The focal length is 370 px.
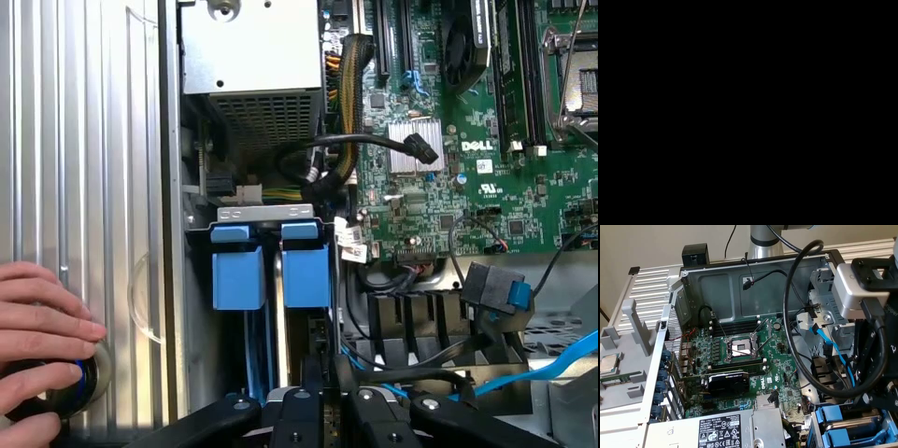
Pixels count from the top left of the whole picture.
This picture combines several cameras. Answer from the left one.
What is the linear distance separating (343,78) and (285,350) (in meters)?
0.167

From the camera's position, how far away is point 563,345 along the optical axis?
0.249 meters

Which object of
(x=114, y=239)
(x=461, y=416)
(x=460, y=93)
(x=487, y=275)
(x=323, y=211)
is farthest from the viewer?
(x=114, y=239)

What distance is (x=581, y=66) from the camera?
0.314 meters

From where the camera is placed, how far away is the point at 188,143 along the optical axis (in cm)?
17.9

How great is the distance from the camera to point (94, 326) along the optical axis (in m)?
0.302

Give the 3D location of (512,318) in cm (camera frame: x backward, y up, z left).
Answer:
(-22.9, -5.7, -13.5)

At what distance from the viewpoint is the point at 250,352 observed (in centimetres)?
19.1

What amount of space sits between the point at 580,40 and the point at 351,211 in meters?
0.263

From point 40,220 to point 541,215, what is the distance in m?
0.445

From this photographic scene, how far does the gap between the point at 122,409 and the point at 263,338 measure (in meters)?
0.219

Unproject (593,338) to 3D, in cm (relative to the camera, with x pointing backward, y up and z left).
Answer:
(-19.0, -5.8, -15.4)

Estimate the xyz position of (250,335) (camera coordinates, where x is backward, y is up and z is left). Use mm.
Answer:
(-191, -56, 25)

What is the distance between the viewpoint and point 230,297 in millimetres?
168

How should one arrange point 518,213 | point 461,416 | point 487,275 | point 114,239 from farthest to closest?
1. point 114,239
2. point 518,213
3. point 487,275
4. point 461,416

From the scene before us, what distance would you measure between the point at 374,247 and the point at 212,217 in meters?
0.153

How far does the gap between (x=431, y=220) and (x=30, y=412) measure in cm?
35.0

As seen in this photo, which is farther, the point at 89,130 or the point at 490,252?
the point at 89,130

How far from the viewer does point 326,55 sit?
0.305m

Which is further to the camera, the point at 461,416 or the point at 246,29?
the point at 246,29

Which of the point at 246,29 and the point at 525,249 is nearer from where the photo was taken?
the point at 246,29

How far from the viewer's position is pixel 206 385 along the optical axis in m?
0.195

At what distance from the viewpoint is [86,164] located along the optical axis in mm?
340
